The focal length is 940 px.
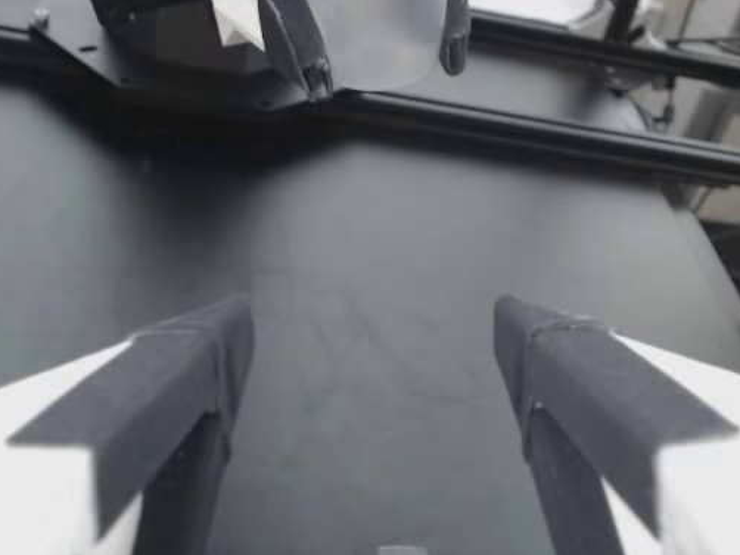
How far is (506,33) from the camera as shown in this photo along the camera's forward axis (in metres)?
0.729

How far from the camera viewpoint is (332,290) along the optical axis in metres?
0.456

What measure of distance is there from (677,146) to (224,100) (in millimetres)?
301

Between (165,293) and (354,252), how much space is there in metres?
0.101

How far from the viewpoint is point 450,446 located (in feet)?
1.286

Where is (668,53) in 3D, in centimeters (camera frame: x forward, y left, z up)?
(74.6, -23.9, 18.0)

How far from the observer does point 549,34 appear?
0.733 metres

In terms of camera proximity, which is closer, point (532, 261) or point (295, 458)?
point (295, 458)

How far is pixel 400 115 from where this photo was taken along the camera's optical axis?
0.586m

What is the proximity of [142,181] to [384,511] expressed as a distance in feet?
0.758

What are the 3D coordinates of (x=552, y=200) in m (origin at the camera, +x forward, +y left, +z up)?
(0.561, -0.109, 0.046)

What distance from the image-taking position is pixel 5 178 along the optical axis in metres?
0.473

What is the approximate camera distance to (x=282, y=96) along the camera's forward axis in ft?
1.797

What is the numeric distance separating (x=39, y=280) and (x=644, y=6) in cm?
54.9

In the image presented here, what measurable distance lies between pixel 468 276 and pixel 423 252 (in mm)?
27

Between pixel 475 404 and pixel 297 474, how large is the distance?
0.300 ft

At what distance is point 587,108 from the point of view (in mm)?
671

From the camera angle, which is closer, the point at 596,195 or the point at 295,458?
the point at 295,458

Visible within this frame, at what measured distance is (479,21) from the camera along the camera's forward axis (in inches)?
28.35

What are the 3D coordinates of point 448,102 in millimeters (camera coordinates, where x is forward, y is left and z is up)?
(595, -50, 111)
